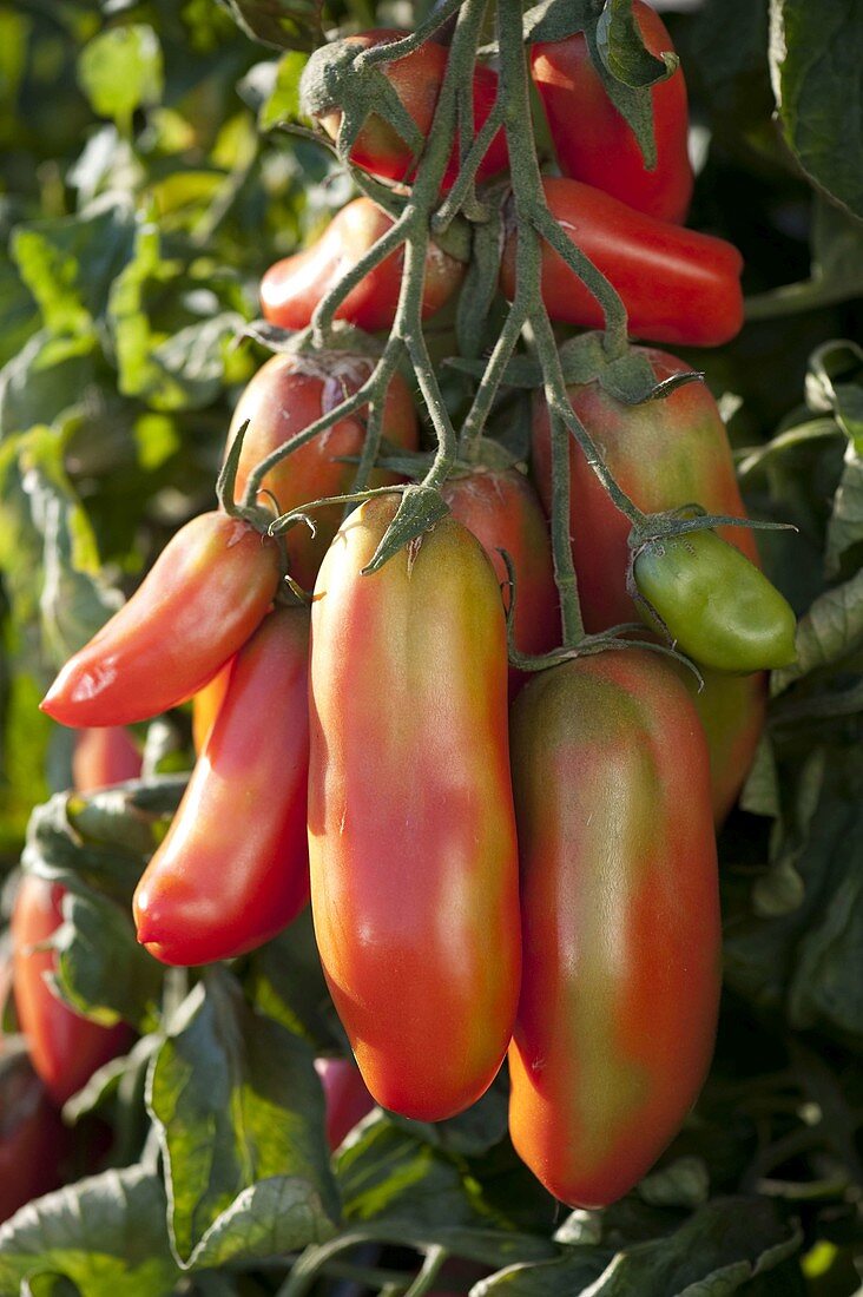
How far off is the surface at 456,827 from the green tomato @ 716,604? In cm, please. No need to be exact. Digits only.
6
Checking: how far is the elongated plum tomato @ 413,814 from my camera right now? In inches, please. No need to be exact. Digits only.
14
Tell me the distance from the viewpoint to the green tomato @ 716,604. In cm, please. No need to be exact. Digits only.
38
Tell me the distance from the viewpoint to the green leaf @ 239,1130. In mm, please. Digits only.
476
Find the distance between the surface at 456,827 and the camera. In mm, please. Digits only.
364
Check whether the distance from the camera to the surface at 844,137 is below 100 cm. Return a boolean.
true
